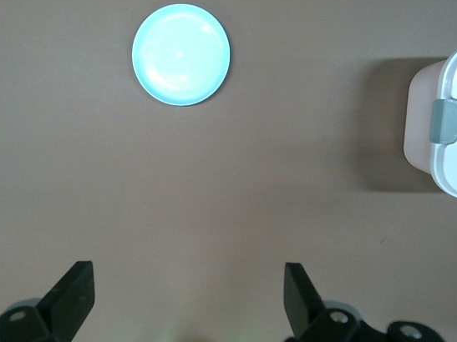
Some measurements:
Operator: how wide is the light-blue plate at (182, 55), more than 30cm? Reply YES or NO.
Robot: NO
Operator: Need to know the nearer one: the white box at (449, 156) or the light-blue plate at (182, 55). Reply in plain English.
Robot: The white box is closer to the camera.
